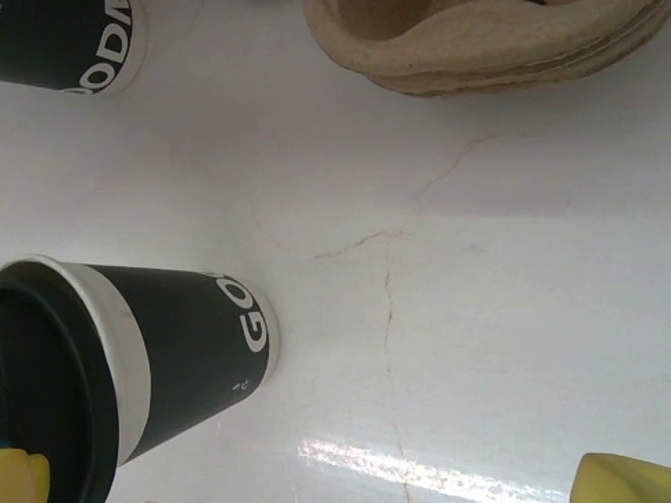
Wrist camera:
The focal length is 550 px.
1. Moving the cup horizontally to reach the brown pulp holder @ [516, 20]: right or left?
Right
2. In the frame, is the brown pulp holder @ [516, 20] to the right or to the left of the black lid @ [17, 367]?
Right
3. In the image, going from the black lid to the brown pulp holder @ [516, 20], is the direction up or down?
Up
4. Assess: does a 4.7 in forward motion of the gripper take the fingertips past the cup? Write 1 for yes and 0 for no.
1
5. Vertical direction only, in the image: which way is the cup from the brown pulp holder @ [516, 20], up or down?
Down
